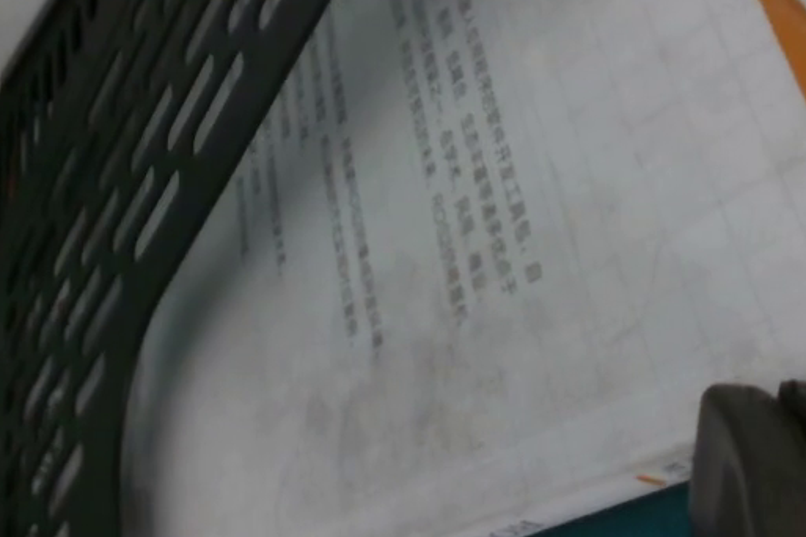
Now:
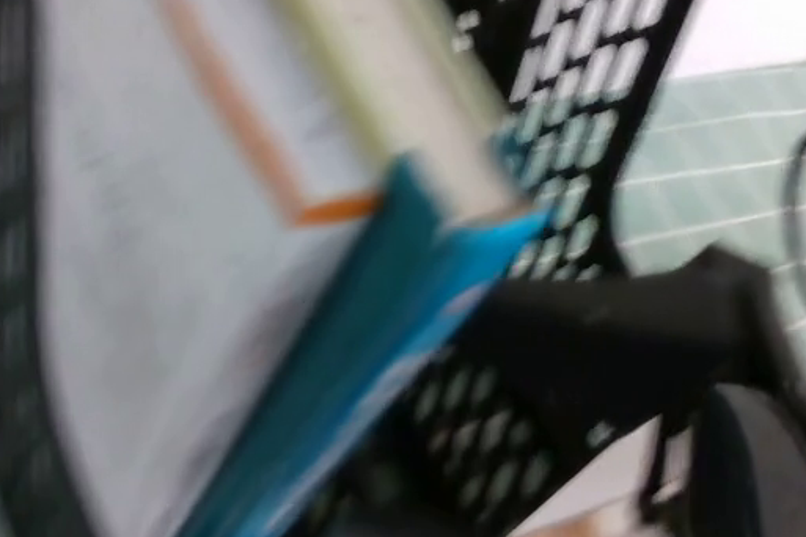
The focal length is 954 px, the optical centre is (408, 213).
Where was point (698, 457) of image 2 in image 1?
on the gripper
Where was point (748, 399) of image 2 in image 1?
on the gripper
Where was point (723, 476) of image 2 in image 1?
on the gripper
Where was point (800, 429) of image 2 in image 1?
on the gripper
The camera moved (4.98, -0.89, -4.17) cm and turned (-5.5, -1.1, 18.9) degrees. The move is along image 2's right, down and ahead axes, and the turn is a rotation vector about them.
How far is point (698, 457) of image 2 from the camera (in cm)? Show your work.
Same point in image 1: it moves with the camera, so can't triangulate
Depth by eye ≈ 11.8 cm
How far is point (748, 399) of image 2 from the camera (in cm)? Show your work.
Same point in image 1: it moves with the camera, so can't triangulate
Depth by eye ≈ 10.8 cm
